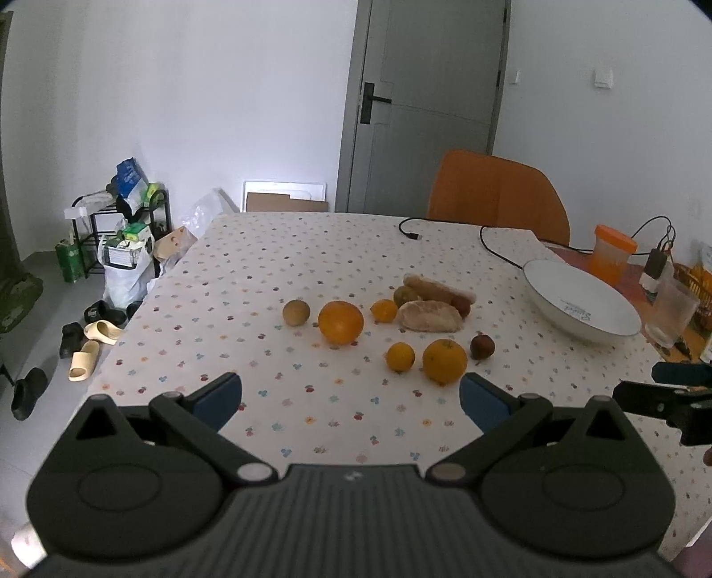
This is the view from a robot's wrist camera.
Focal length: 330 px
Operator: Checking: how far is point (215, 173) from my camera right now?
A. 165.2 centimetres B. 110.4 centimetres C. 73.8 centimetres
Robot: A
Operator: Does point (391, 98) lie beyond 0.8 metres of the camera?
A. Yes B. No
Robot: A
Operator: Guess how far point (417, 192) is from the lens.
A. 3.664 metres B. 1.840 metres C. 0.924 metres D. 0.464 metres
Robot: B
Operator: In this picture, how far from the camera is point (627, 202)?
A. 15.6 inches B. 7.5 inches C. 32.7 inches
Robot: C
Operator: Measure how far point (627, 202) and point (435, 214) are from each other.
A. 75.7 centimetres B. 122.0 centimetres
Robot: A
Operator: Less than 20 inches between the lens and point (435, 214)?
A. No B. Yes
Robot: A
